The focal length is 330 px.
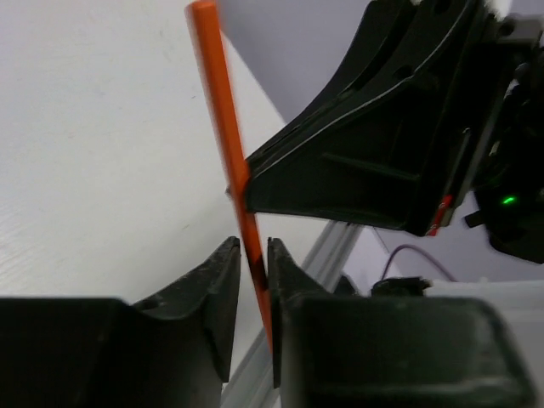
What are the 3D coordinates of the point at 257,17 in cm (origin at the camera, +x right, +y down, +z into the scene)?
(-1.6, -37.2, 64.8)

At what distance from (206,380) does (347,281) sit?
0.54m

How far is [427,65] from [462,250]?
0.65 metres

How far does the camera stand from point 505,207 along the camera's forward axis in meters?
0.22

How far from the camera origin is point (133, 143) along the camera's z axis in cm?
37.6

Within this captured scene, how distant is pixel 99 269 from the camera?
299mm

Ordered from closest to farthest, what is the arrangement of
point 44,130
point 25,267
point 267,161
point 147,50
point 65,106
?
point 267,161 → point 25,267 → point 44,130 → point 65,106 → point 147,50

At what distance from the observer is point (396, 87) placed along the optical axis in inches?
5.11

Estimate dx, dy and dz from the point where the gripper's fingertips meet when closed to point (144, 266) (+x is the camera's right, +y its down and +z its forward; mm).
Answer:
(-115, 42, 181)

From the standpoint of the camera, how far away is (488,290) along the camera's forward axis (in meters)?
0.39

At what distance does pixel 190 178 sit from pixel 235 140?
32.4cm

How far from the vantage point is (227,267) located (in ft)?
0.35

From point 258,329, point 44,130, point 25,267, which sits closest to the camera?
point 25,267

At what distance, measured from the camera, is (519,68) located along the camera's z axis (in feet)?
0.46

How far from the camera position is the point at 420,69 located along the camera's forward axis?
130 millimetres

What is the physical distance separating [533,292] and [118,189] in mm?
465

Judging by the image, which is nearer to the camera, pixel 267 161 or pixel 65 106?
pixel 267 161

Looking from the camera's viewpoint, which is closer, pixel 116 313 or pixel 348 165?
pixel 116 313

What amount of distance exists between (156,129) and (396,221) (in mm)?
337

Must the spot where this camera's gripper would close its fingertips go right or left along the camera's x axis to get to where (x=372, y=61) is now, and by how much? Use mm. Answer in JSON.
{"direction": "right", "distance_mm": 53}

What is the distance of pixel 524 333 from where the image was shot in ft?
1.18

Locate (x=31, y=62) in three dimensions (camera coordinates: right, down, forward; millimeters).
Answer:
(-231, -143, 326)

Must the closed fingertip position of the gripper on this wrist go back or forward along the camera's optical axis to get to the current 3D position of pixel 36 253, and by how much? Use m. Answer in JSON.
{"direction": "forward", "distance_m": 0.119}

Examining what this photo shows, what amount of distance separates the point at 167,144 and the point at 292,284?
36.0 centimetres

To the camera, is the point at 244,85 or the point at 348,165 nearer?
the point at 348,165

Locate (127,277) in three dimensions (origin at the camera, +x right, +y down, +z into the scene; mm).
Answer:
(-131, 66, 314)

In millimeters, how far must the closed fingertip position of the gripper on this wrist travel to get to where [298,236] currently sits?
395
